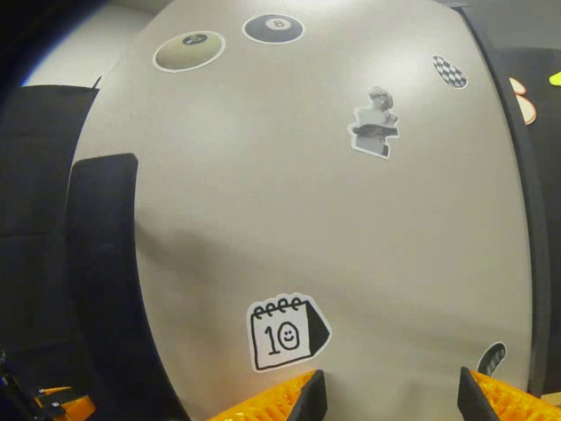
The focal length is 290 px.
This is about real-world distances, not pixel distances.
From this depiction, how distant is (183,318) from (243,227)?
0.189 feet

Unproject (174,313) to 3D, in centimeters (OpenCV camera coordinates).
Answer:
(-5.5, 5.0, 12.3)

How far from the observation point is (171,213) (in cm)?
13.3

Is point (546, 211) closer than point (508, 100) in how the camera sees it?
No

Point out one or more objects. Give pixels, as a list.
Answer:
- door (353, 223)

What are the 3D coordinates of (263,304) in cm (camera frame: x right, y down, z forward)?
(-1.1, 5.0, 13.3)

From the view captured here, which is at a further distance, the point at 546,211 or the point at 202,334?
the point at 546,211

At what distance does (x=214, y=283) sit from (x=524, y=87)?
93.1 cm

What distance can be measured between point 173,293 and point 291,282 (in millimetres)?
60

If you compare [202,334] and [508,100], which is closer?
[202,334]

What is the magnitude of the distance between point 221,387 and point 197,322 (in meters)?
0.040

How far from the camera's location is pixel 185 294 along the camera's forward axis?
126 millimetres

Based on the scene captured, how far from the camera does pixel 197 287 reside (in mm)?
128

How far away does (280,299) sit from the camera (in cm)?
13.6

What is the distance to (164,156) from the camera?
0.453 feet

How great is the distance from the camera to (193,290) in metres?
0.127

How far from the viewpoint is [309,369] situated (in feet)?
0.422

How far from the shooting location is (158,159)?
0.449 ft
